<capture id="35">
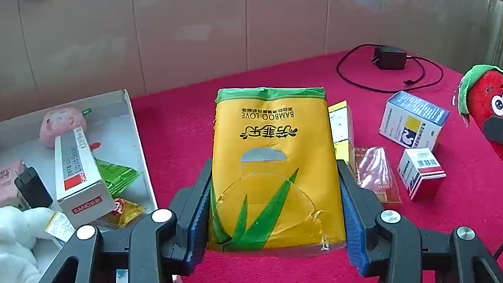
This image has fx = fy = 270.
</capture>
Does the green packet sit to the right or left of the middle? Left
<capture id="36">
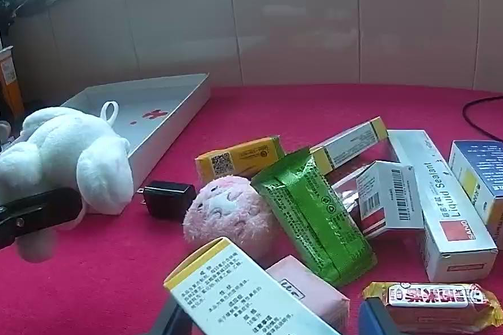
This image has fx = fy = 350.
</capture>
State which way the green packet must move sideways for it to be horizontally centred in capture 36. Left
